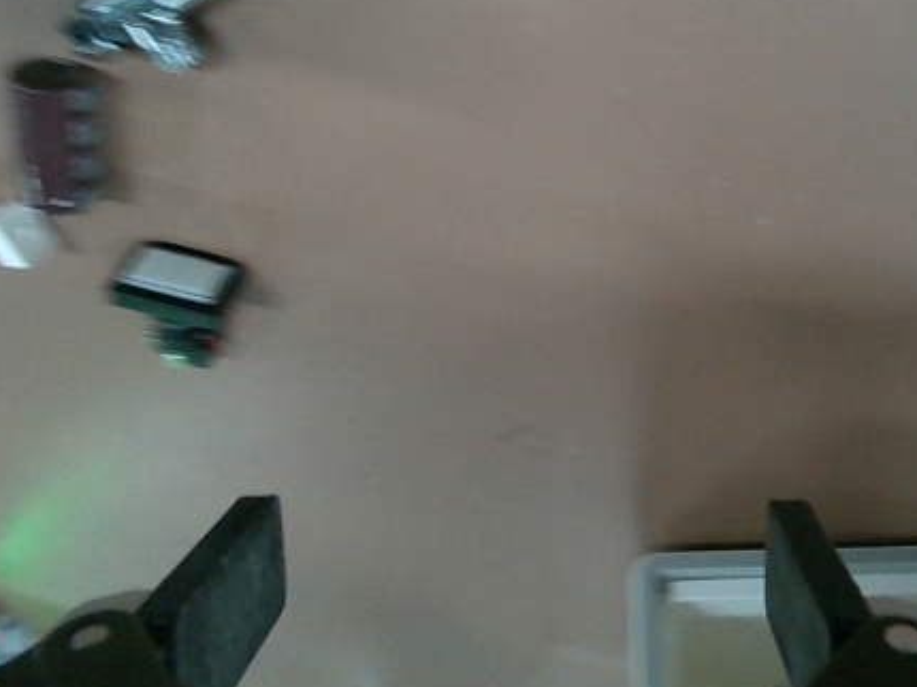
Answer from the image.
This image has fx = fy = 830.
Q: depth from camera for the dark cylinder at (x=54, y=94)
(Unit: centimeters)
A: 32.7cm
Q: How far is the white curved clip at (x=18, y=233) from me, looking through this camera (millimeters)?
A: 373mm
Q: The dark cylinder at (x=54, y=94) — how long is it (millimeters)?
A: 64mm
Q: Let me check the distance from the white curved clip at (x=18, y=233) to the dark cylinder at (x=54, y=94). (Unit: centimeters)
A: 8.5cm
